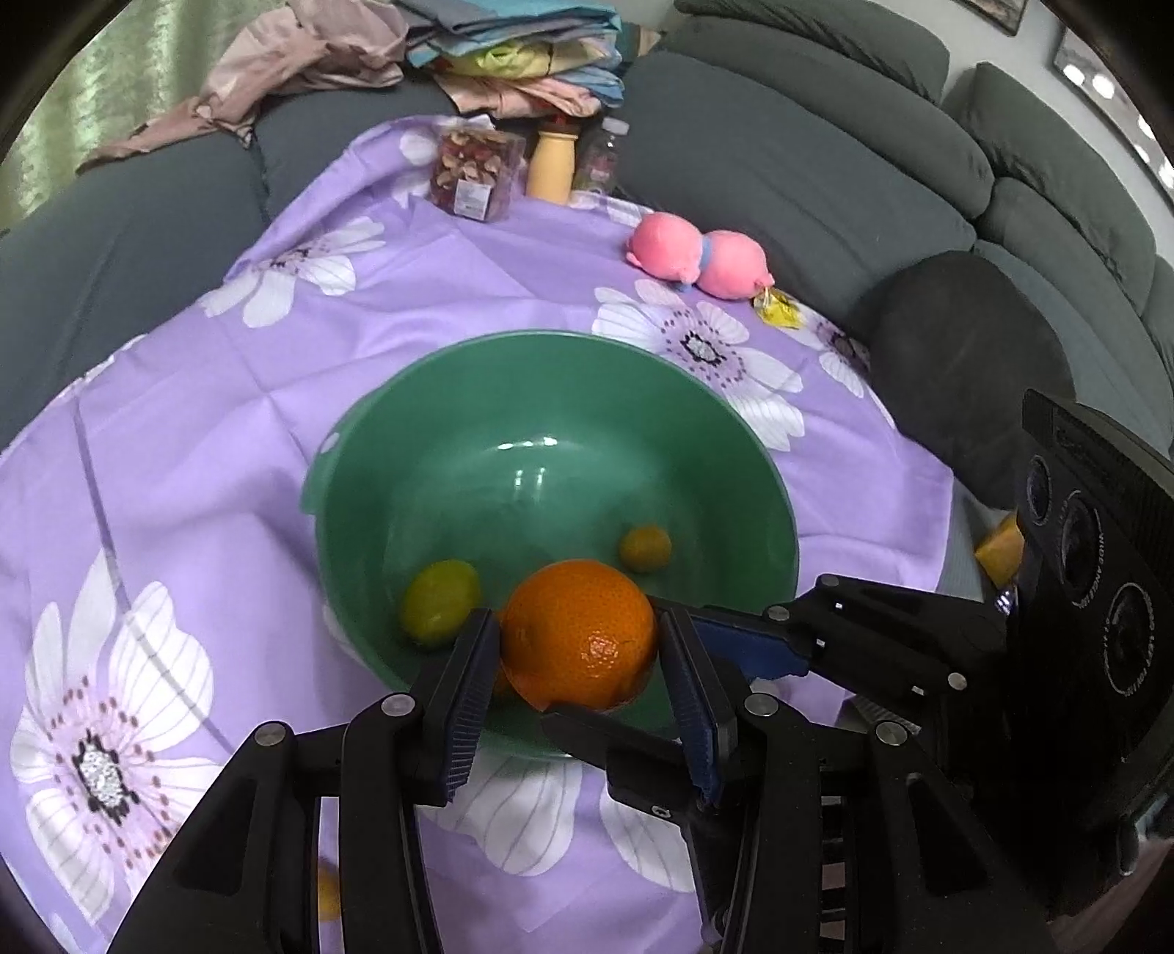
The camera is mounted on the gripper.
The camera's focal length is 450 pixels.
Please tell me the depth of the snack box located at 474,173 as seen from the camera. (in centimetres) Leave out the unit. 41.6
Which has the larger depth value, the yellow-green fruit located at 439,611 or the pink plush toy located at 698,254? pink plush toy
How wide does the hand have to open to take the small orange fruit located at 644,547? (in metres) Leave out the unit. 0.028
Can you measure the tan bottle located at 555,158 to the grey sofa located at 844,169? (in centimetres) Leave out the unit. 42.0
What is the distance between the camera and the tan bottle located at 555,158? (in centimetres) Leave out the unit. 51.2
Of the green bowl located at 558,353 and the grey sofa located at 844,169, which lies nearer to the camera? green bowl
